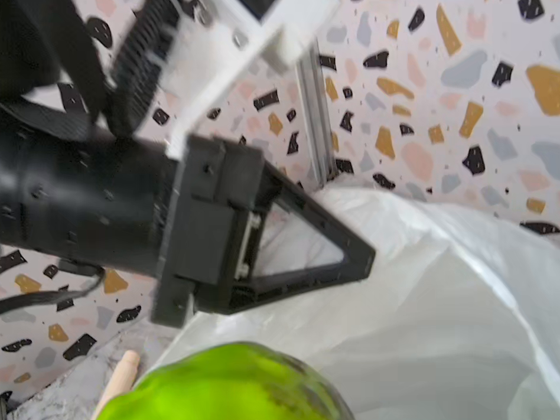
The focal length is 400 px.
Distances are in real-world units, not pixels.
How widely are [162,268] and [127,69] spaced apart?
2.76 inches

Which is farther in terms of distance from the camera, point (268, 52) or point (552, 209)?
point (552, 209)

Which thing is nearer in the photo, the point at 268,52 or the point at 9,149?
the point at 9,149

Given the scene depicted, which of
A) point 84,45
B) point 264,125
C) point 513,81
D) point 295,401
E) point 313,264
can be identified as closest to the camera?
point 295,401

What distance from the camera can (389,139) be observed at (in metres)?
0.714

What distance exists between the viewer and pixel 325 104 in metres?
0.790

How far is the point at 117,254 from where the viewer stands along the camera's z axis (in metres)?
0.152

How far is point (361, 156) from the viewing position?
0.786m

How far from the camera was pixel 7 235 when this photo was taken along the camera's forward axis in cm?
14.1

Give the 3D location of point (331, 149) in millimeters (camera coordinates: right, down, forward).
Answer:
(93, -107, 836)

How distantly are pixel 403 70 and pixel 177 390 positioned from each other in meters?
0.629

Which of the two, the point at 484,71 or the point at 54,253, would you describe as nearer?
the point at 54,253

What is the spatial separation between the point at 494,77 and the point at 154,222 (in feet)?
1.705

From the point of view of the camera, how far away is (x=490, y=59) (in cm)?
54.0

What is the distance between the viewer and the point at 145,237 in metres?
0.150

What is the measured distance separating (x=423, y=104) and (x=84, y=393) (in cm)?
63.8

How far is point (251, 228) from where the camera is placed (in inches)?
6.76

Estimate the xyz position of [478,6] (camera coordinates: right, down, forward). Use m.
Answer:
(0.219, -0.211, 0.524)

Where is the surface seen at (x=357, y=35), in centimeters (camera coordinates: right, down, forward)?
(10.9, -24.3, 66.6)

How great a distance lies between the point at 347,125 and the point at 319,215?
1.998 ft

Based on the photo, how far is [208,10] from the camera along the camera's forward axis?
0.542 ft

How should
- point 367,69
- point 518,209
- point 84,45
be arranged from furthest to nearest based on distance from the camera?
1. point 367,69
2. point 518,209
3. point 84,45

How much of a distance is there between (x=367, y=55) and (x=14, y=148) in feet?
2.004
